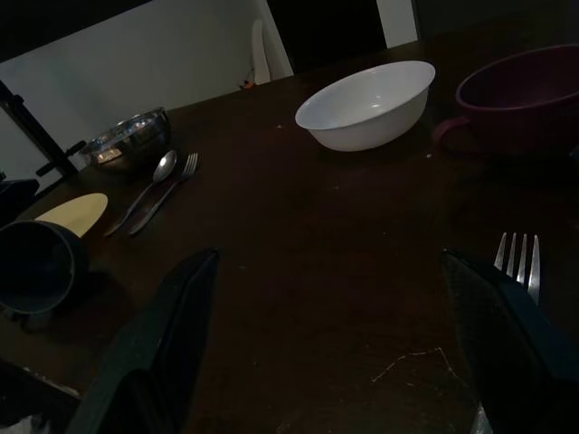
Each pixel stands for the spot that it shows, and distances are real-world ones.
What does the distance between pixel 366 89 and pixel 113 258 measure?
14.06 inches

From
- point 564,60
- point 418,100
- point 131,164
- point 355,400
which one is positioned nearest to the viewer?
point 355,400

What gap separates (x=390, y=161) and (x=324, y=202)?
7.6cm

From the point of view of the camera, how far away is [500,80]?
0.28m

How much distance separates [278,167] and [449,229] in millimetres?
233

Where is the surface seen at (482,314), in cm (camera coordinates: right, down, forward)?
(4.3, 2.3, 8.2)

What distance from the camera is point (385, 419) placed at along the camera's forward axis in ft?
0.56

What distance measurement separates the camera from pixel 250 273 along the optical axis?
0.30 metres

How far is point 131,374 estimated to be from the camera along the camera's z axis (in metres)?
0.07

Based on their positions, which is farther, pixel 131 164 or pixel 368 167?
pixel 131 164

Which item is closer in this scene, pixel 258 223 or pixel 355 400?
pixel 355 400

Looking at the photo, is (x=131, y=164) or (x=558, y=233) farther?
(x=131, y=164)

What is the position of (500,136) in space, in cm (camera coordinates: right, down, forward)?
(14.3, -5.3, 24.8)

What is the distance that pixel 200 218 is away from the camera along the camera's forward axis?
0.42 meters

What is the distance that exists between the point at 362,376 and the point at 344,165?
0.23 meters

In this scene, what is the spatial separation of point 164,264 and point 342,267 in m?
0.19

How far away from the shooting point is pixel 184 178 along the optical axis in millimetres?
524

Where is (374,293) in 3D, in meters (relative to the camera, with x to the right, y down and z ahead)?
(0.055, 0.052, 0.237)

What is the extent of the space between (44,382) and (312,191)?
28.3 centimetres

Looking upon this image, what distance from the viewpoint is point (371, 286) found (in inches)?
9.55

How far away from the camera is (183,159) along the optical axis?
58.7cm

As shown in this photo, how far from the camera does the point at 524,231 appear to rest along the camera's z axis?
0.737 ft

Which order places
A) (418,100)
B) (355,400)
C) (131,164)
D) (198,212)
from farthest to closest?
(131,164)
(198,212)
(418,100)
(355,400)
